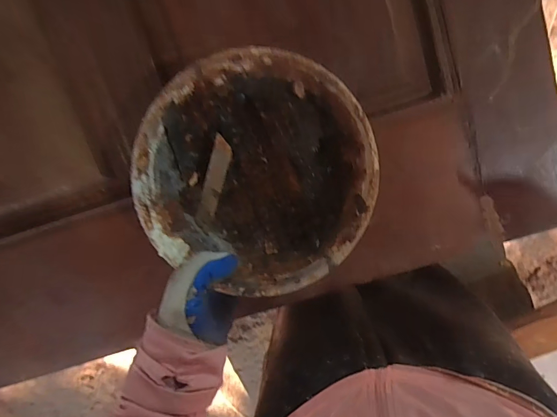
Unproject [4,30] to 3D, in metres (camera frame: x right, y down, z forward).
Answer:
(-0.277, -0.181, 0.412)

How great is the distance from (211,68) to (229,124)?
0.058 m

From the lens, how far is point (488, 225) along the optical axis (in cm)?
40.0

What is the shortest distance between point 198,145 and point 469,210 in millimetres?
285

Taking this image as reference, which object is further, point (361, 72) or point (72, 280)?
point (72, 280)

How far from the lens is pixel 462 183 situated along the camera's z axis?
1.289 ft

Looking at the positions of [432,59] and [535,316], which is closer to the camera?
[432,59]

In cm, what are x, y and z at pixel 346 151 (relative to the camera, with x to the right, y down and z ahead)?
(6.6, -5.5, 37.0)

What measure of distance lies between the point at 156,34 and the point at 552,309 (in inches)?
43.74

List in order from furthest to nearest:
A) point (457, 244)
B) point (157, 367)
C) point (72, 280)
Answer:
point (72, 280) → point (457, 244) → point (157, 367)

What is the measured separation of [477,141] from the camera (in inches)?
15.25

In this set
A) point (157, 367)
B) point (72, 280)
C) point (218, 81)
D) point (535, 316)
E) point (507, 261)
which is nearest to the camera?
point (157, 367)

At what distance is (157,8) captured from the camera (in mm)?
401

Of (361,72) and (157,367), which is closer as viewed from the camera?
(157,367)

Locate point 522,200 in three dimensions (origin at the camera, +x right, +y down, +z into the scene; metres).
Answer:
(0.257, -0.008, 0.395)

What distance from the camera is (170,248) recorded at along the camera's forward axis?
0.358 metres

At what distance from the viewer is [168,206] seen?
15.04 inches

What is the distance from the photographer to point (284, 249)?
39.3cm

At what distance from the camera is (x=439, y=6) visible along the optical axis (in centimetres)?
37.0

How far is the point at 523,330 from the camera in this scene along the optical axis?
3.001 feet

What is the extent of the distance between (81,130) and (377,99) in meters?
0.321

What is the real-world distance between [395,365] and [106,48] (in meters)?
0.463

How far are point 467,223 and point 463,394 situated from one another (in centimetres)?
16.6
